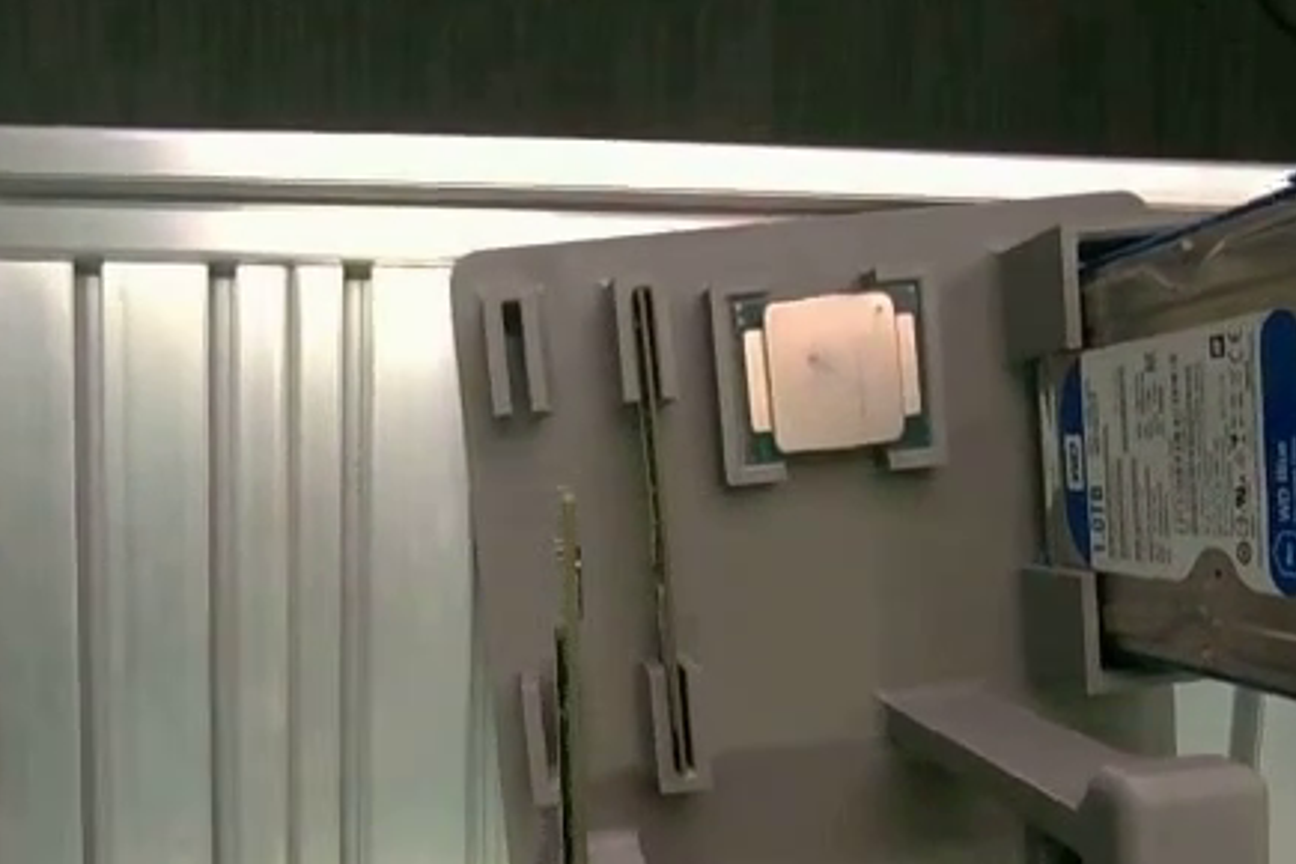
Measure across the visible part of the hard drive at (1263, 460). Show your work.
Real span: about 10.2 cm
Endpoints: (1263, 204), (1263, 686)
Span in pixels = 686 - 204 = 482 px
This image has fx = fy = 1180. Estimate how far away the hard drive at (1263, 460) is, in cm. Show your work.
Distance = focal length * real span / span in pixels = 1180 * 10.2 / 482 = 25.0 cm
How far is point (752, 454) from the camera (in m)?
0.336
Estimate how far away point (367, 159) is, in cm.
34.4
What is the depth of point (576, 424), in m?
0.344
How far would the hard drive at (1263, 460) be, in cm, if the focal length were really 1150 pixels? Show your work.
Distance = focal length * real span / span in pixels = 1150 * 10.2 / 482 = 24.3 cm
